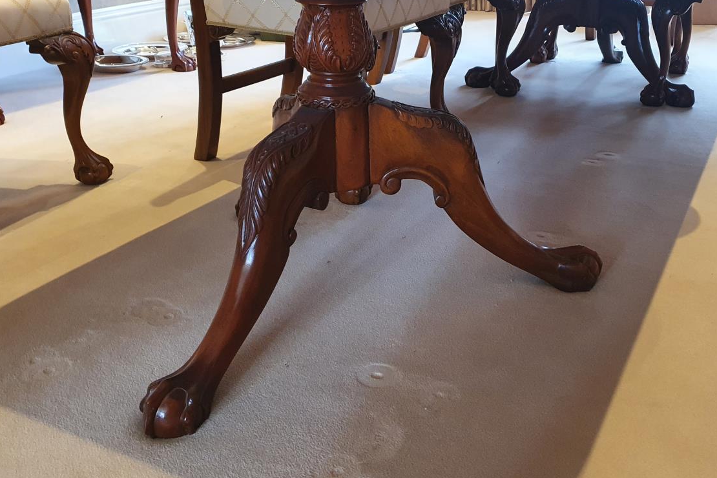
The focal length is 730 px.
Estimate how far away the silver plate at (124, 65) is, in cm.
285.0
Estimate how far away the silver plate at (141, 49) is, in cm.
309.6
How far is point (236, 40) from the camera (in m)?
3.23
